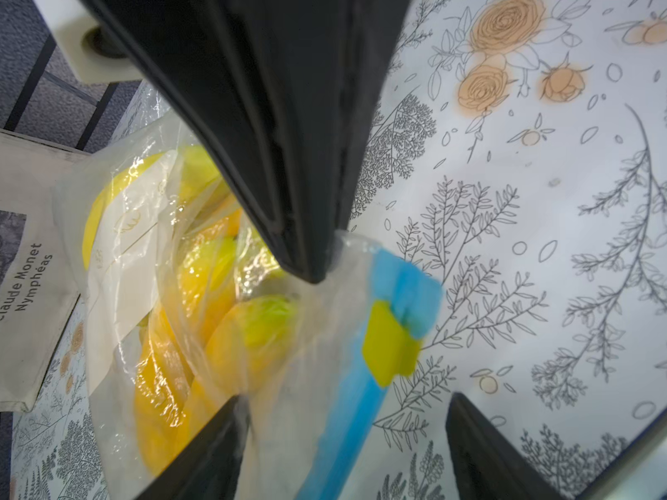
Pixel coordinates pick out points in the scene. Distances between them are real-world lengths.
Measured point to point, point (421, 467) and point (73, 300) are 20.1 inches apart.
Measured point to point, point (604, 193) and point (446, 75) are 4.4 inches apart.
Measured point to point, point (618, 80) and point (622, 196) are 2.2 inches apart.
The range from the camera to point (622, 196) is 4.7 inches.
